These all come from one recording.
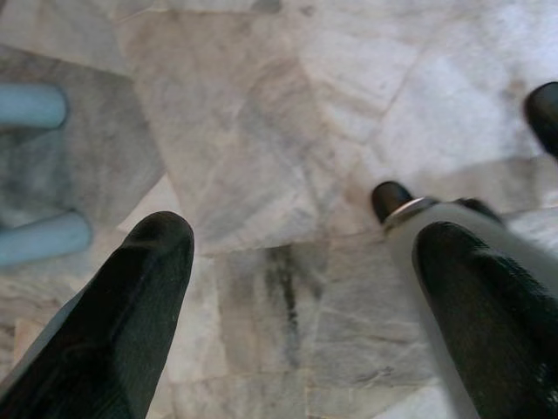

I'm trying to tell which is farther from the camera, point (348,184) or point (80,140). point (80,140)
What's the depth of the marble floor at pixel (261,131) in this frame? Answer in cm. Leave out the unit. 64.0
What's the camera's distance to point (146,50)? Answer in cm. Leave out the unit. 66.4
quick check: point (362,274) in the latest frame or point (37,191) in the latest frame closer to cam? point (362,274) in the latest frame
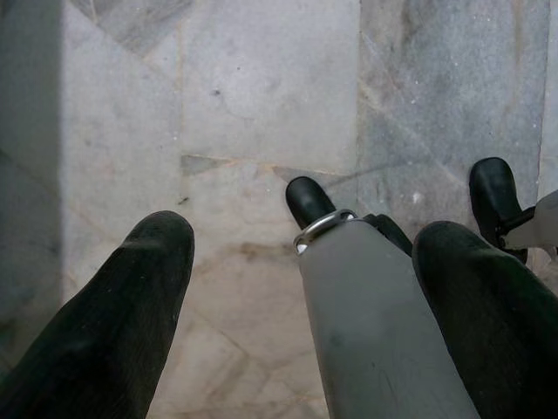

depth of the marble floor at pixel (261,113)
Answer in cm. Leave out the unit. 61.3
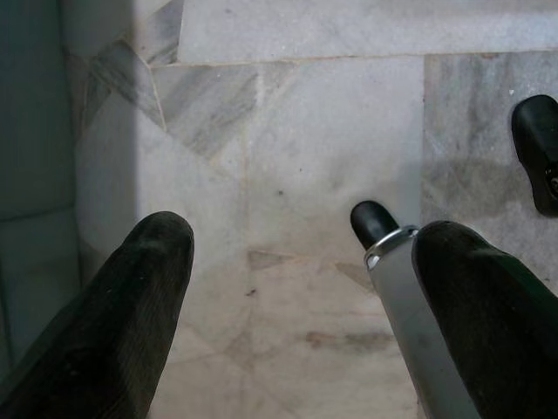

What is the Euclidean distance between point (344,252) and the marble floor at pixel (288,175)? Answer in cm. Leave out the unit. 17.2
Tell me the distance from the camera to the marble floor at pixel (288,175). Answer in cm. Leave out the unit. 63.3
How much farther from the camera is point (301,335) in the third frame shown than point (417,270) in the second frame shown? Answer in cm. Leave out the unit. 57.6
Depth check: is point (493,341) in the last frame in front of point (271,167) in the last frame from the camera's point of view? yes
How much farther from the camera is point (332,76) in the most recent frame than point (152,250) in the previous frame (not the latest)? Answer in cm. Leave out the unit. 52.1
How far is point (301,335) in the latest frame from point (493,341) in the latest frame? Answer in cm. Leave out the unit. 64.7
